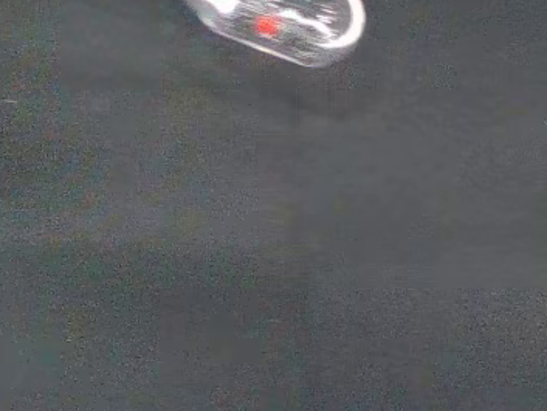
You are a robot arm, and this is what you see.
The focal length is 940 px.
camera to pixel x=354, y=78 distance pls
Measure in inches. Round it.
13 in.
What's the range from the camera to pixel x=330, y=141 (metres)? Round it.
0.33 m.
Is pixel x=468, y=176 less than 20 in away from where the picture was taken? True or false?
True.
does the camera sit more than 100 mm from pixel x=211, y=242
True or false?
True.
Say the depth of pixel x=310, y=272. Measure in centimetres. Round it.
30 cm.
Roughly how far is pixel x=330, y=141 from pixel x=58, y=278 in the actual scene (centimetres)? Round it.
10 cm.
